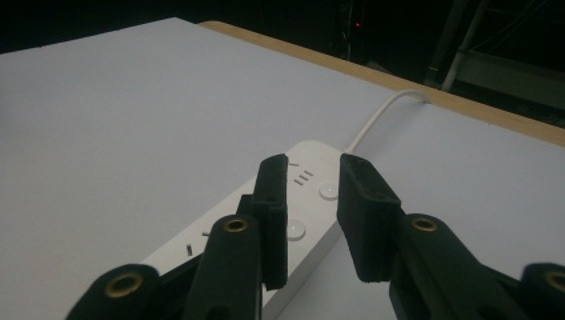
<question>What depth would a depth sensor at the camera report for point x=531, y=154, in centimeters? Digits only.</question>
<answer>31.3</answer>
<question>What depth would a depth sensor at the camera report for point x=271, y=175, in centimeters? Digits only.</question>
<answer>9.0</answer>
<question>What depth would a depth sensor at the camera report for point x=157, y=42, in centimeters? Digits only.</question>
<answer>50.0</answer>
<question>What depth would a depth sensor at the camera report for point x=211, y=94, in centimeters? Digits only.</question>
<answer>36.7</answer>
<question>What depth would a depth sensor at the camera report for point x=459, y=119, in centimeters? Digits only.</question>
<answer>36.1</answer>
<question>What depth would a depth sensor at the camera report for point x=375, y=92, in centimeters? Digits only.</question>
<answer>40.1</answer>
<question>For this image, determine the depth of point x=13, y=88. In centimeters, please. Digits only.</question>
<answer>34.6</answer>
